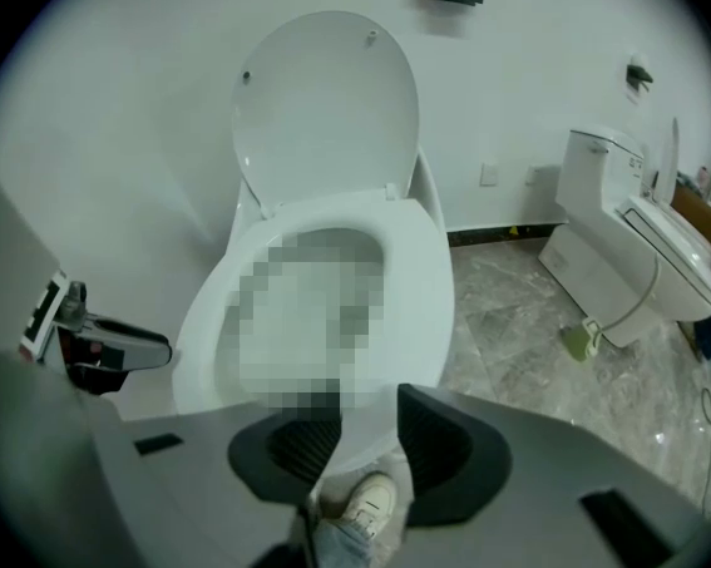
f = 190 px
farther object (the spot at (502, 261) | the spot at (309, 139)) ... the spot at (502, 261)
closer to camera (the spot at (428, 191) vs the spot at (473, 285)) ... the spot at (428, 191)
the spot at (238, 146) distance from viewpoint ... 31.5cm
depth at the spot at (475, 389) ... 43.6cm
